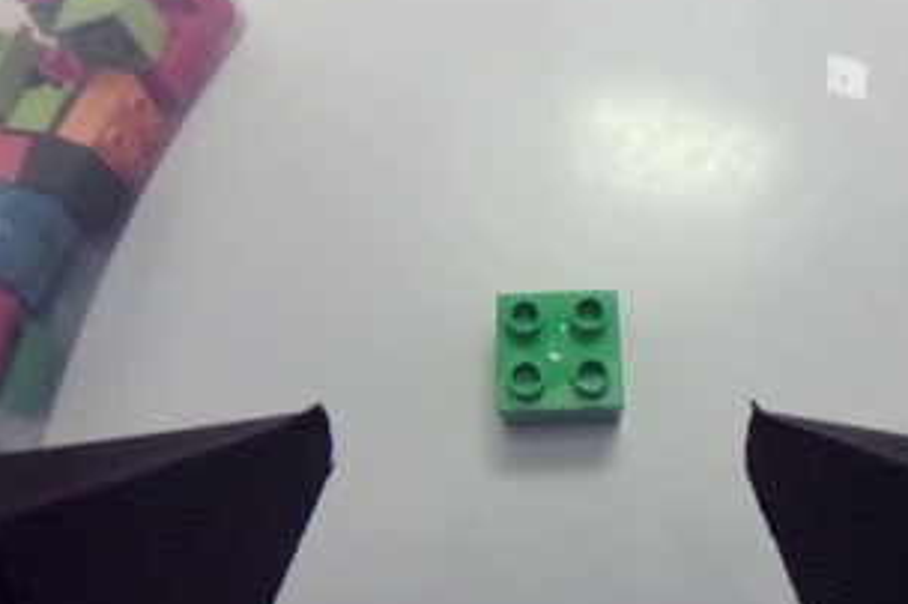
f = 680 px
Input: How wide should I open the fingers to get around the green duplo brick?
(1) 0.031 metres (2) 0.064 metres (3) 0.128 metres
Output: (1)
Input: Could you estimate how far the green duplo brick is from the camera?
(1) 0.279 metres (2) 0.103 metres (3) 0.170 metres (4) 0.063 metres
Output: (3)
